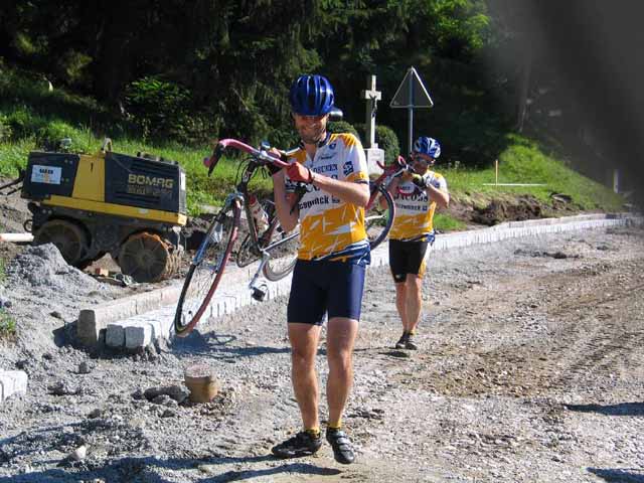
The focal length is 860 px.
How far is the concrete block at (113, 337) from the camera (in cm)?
661.7
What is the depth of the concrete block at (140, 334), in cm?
657.4
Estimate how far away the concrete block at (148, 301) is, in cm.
767.2
